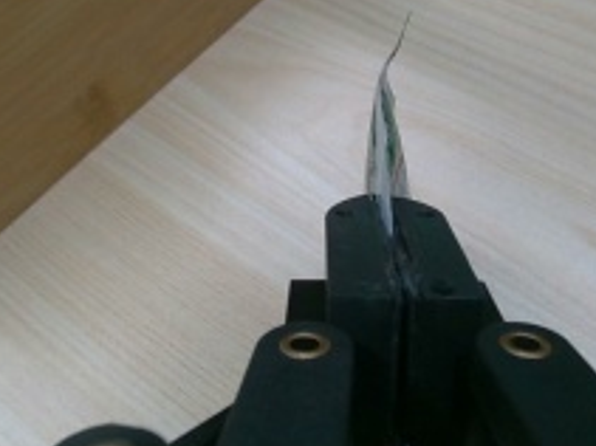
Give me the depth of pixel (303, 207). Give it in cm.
20.2cm.
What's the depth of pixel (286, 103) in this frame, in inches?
Maybe 8.8in.
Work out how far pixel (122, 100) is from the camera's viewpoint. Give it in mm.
I'd estimate 218mm.
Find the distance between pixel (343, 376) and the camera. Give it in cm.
It's 6.7cm away.
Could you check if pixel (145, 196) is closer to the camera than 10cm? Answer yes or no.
No.
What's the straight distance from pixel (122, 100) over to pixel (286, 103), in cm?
The distance is about 5.8cm.
